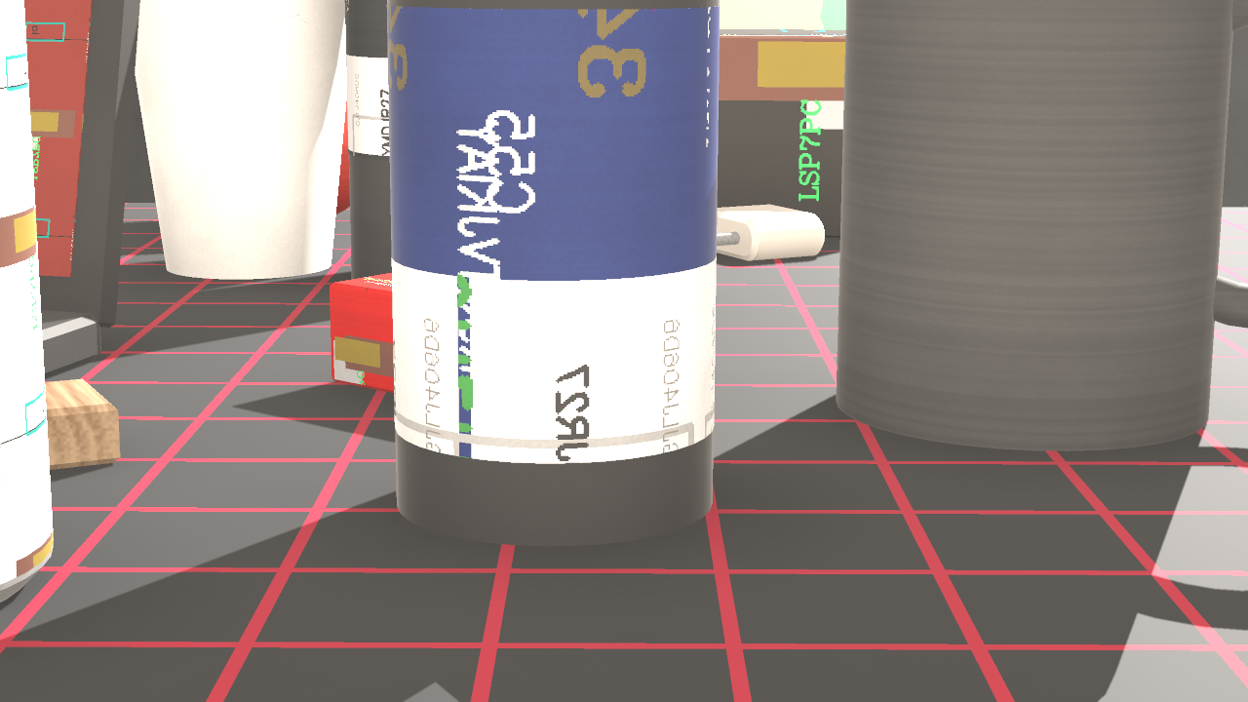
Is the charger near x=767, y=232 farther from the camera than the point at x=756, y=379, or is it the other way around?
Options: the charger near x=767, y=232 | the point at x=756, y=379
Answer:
the charger near x=767, y=232
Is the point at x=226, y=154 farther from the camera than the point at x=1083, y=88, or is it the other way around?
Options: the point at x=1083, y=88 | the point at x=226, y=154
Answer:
the point at x=226, y=154
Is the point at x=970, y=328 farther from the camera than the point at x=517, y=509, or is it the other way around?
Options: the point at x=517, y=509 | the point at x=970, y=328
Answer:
the point at x=970, y=328
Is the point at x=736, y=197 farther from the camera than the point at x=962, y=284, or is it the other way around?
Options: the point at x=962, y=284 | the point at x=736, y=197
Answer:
the point at x=736, y=197
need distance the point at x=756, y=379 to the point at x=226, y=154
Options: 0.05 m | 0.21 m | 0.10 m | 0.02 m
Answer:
0.21 m
